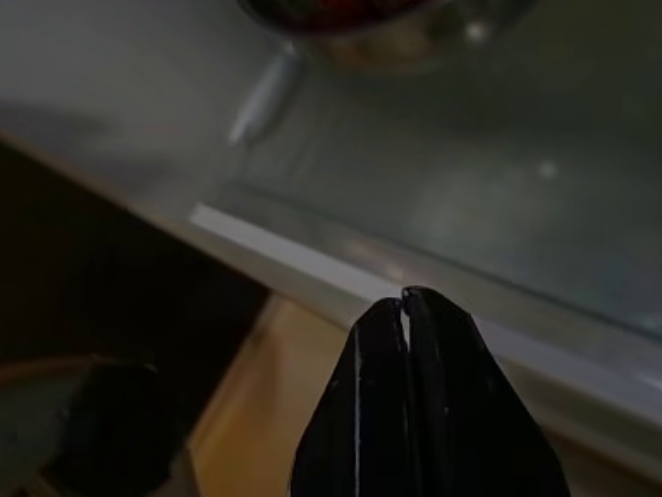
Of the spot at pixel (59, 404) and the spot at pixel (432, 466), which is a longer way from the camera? spot at pixel (59, 404)
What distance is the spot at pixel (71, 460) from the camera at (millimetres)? 397
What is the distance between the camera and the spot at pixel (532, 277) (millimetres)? 307
